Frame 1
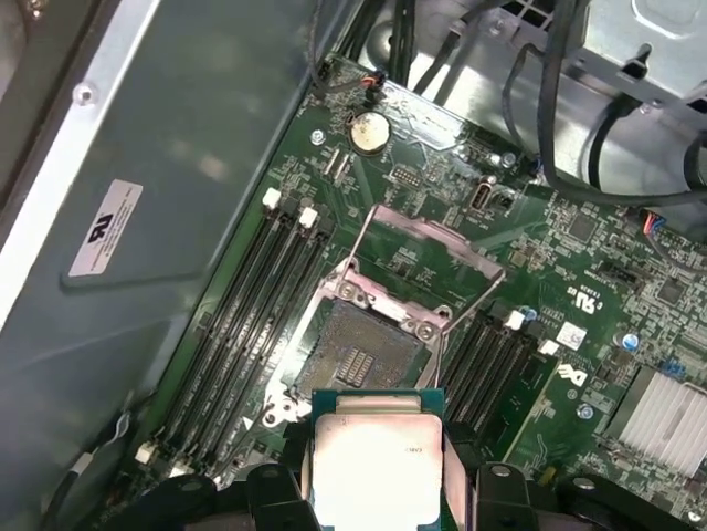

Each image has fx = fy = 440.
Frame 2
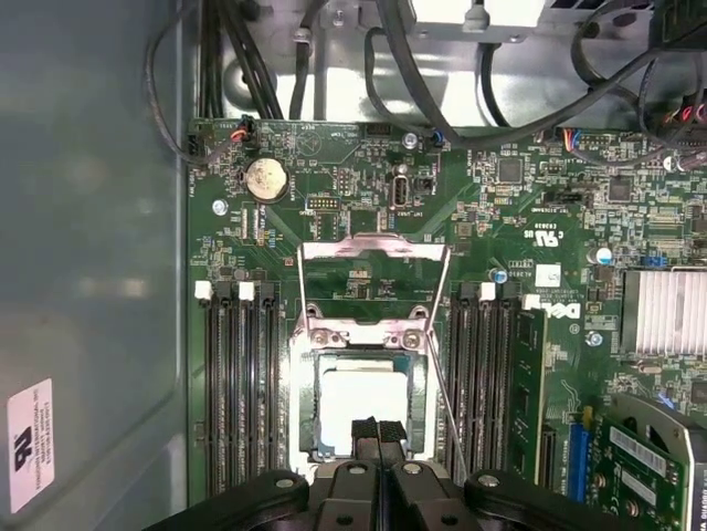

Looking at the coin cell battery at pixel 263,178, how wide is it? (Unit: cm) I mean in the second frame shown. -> I'd say 2.3 centimeters.
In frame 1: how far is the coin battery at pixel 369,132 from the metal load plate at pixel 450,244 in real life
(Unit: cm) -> That's roughly 7.2 centimeters.
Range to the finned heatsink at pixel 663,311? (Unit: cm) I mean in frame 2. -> Its depth is about 21.8 centimeters.
